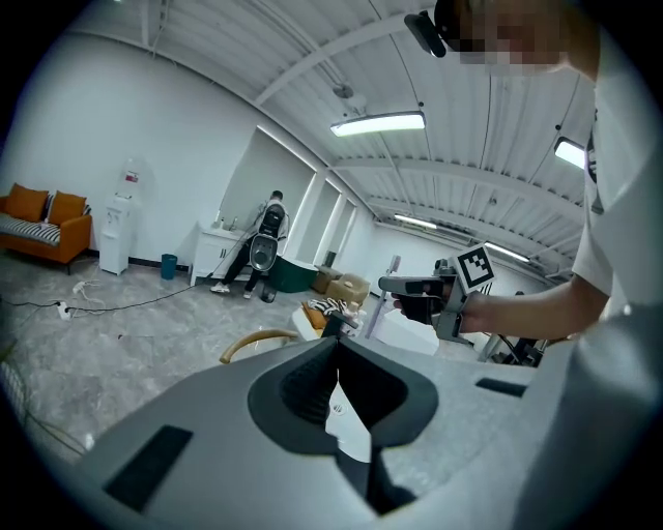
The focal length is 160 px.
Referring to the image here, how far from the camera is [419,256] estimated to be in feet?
14.307

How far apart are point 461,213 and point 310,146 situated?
3.394 m

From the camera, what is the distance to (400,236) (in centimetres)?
469.8

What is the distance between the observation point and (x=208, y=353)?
0.949 m

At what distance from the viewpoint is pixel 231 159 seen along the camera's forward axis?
182.1cm

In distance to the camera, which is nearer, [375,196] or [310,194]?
[310,194]

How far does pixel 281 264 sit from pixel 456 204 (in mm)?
3576

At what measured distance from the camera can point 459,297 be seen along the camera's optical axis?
192 mm

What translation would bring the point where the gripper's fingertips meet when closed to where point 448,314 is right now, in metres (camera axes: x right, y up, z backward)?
(0.171, -0.027, -0.098)

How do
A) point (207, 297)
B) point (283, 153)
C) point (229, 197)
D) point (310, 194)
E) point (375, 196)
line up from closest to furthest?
point (207, 297)
point (229, 197)
point (283, 153)
point (310, 194)
point (375, 196)

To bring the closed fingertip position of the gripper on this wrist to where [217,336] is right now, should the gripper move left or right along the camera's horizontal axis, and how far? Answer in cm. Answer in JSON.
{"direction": "left", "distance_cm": 107.3}

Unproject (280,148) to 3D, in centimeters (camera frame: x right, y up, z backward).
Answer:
(-94.9, 203.2, -232.9)

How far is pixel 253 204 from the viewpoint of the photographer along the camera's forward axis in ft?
7.857

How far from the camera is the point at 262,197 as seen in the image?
247.2 centimetres

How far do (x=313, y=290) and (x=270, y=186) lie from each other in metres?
2.260

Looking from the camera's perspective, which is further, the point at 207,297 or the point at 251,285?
the point at 251,285

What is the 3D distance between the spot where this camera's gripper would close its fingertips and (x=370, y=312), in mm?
3651

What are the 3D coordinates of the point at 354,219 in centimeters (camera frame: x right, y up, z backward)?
(61.1, 126.1, -445.2)

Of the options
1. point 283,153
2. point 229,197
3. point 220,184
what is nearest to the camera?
point 220,184

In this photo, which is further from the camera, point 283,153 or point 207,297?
point 283,153

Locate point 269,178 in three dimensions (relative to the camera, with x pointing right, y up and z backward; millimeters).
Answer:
(-1119, 1483, -2435)

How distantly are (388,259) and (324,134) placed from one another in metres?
3.923

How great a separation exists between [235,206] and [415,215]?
13.454ft

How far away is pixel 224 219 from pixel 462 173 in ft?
11.534

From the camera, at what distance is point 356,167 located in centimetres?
260.6

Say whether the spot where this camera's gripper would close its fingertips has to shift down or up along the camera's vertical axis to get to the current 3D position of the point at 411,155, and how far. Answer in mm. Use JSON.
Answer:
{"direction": "up", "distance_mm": 1682}

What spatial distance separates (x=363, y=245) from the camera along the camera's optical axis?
510.4 centimetres
